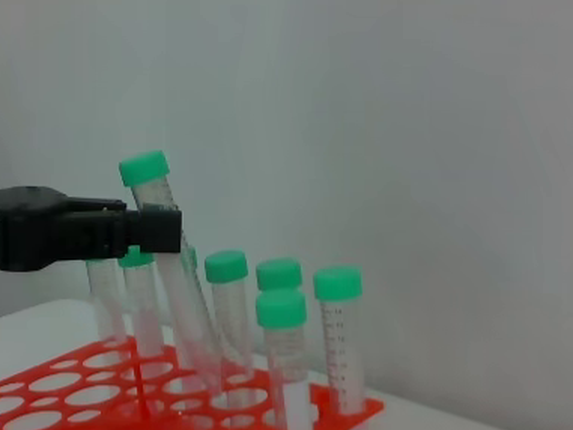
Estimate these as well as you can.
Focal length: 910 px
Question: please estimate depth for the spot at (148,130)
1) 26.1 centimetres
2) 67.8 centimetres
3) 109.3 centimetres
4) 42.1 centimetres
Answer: 2

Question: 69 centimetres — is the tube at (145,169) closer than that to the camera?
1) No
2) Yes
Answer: 2

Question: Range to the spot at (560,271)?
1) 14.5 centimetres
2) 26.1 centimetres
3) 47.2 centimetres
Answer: 3

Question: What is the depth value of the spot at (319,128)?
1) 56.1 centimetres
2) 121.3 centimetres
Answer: 1

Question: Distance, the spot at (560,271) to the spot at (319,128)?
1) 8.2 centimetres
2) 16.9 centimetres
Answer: 2

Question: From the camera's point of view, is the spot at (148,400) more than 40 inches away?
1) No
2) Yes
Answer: 1

